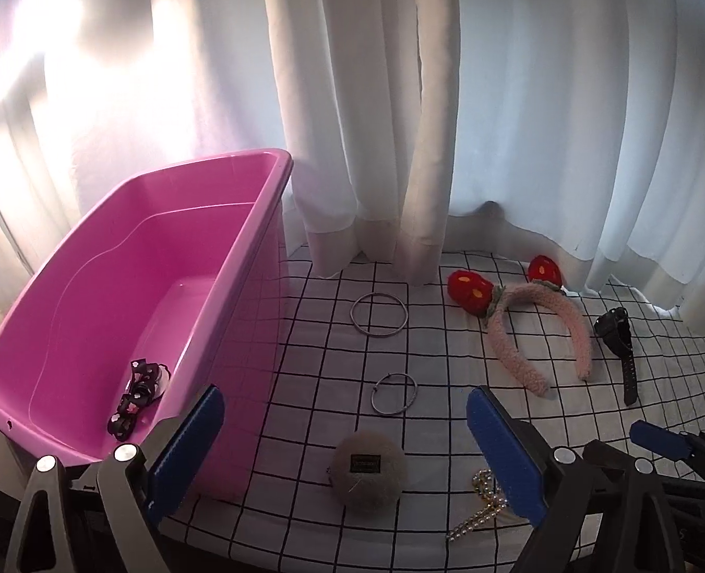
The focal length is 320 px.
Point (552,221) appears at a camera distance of 35.7 centimetres.
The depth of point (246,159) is 33.1 centimetres.
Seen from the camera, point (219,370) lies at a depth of 18.2 centimetres.
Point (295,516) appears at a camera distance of 22.1 centimetres.
